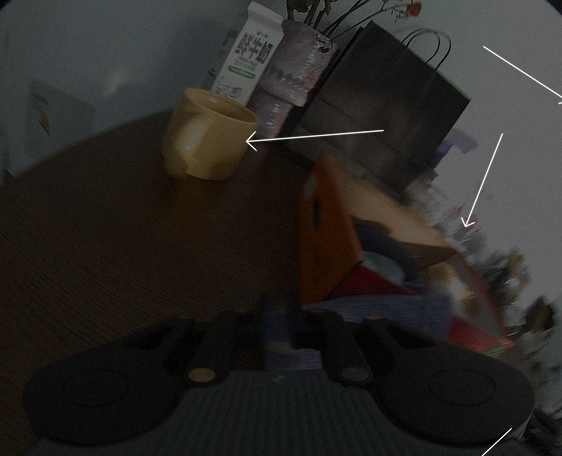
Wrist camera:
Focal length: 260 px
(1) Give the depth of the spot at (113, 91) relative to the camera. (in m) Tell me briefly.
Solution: The spot at (113, 91) is at a depth of 0.536m.
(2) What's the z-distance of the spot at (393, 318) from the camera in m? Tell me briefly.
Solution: From the lens, the spot at (393, 318) is about 0.159m away.
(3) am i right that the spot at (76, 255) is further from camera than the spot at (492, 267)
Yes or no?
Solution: No.
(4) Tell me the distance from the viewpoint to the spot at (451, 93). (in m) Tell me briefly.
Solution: Seen from the camera, the spot at (451, 93) lies at a depth of 0.373m.
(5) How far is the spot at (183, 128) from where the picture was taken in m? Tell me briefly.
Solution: Looking through the camera, the spot at (183, 128) is about 0.200m away.
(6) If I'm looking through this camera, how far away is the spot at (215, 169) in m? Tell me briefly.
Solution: Seen from the camera, the spot at (215, 169) lies at a depth of 0.272m.
